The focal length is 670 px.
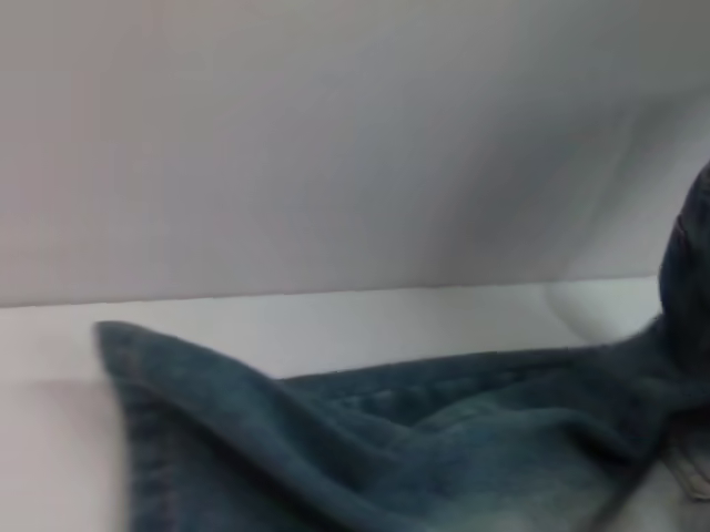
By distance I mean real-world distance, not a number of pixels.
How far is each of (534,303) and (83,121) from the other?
26.2 centimetres

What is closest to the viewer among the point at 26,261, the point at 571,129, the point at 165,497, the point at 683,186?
the point at 165,497

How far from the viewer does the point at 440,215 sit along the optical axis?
0.35 meters

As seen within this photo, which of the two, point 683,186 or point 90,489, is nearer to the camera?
point 90,489

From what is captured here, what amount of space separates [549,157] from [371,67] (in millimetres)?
121

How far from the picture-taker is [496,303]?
15.29 inches

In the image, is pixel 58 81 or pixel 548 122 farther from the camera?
pixel 548 122

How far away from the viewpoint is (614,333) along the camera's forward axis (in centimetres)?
39.1

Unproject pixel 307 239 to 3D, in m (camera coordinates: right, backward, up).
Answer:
(-0.020, -0.334, 0.015)

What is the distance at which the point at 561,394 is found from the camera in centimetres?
32.0

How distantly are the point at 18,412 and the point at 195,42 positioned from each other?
0.16m

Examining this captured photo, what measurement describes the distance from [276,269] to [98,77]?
0.416 feet

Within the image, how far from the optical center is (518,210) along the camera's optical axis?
1.217 ft

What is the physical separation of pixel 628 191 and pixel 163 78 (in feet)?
0.88

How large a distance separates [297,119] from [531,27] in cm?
11.1

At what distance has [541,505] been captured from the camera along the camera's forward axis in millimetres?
265

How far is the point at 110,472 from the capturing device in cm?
24.9

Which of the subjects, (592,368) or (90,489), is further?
(592,368)

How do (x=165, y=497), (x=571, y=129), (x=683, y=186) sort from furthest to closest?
(x=683, y=186)
(x=571, y=129)
(x=165, y=497)

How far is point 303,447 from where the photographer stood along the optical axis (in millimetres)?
259

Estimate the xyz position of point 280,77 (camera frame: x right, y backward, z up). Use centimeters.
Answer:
(-2.7, -27.5, 7.8)

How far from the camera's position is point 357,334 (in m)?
0.34

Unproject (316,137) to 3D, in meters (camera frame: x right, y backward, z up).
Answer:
(-0.014, -0.298, 0.058)
